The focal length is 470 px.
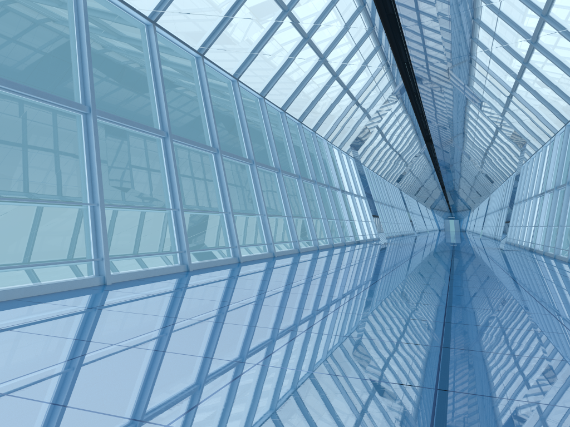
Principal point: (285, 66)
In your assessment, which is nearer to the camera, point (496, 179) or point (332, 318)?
point (332, 318)

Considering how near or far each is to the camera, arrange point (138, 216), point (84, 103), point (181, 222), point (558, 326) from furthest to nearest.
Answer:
point (138, 216)
point (181, 222)
point (84, 103)
point (558, 326)

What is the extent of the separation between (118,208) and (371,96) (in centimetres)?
3511

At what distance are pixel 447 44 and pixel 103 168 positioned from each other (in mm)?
41062

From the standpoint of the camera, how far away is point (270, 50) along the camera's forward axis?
31.0 ft

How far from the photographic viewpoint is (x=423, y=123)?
13847 mm

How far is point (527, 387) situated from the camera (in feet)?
8.30

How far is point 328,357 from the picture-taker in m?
2.96

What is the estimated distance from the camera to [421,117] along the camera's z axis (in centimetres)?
1306

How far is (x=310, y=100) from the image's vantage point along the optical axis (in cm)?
1350

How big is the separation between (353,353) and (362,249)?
44.3 ft

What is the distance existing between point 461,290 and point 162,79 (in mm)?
6010

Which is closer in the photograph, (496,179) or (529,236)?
(529,236)

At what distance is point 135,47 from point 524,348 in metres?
47.2

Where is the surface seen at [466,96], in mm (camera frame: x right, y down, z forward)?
(4310, 704, 11177)

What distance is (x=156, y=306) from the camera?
446cm

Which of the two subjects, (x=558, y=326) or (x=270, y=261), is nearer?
(x=558, y=326)

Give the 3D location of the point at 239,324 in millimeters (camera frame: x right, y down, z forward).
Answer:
(-366, 2083, 3799)

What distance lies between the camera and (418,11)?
6.49 meters

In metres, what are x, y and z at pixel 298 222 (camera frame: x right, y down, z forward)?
(0.85, 9.70, 29.41)

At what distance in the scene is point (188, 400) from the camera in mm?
2188

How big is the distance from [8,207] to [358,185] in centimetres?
3929

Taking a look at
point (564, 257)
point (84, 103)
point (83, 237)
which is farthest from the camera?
point (83, 237)
